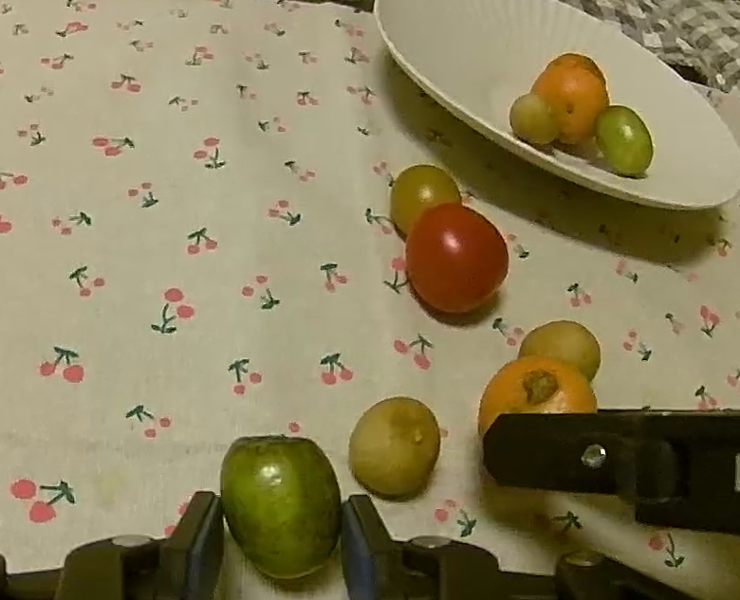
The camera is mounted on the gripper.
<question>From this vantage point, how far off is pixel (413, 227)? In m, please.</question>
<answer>0.252 meters</answer>
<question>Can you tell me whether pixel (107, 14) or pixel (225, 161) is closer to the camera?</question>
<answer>Pixel (225, 161)</answer>
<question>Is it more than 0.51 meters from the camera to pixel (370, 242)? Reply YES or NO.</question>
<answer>NO</answer>
